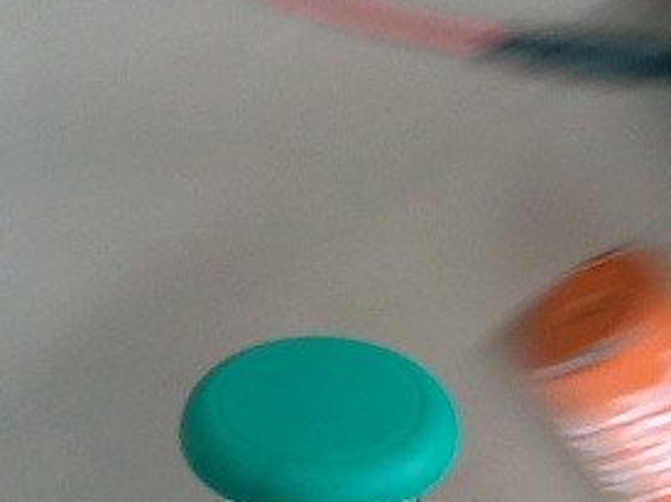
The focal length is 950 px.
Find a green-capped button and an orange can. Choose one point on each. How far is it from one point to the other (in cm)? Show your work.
Green-capped button: at (322, 429), depth ≈ 13.4 cm
Orange can: at (625, 353), depth ≈ 23.4 cm
Offset in the image plane ≈ 6.9 cm
Depth offset = 23.4 − 13.4 = 10.0 cm
Total distance = √(offset in the image plane² + depth offset²) = √(6.9² + 10.0²) = 12.1 cm
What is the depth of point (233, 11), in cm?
24.3
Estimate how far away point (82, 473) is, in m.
0.29
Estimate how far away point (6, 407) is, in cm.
28.0
